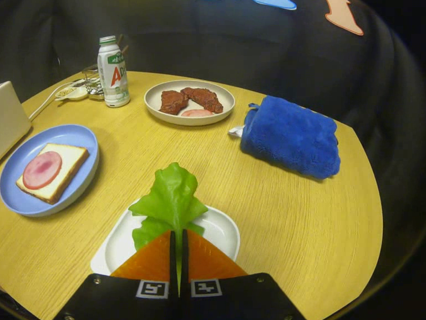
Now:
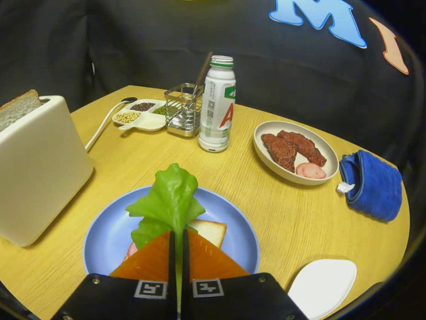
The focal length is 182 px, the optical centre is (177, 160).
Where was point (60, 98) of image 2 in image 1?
[7, 83]
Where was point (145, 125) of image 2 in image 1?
[74, 96]
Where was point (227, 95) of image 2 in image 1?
[110, 62]
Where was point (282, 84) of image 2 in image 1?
[206, 52]
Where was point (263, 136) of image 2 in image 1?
[163, 92]
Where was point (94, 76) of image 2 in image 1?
[59, 67]
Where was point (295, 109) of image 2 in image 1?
[222, 73]
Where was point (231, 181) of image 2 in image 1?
[114, 126]
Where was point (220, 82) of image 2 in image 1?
[104, 54]
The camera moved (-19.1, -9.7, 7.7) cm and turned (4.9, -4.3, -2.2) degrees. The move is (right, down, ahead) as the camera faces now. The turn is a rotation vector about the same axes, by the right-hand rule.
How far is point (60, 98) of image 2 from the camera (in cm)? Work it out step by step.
In image 1: (7, 83)
Lens distortion: too large to triangulate
Depth by eye ≈ 19.5 cm
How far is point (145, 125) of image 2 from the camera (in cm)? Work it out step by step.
In image 1: (74, 96)
Lens distortion: too large to triangulate
Depth by eye ≈ 41.8 cm
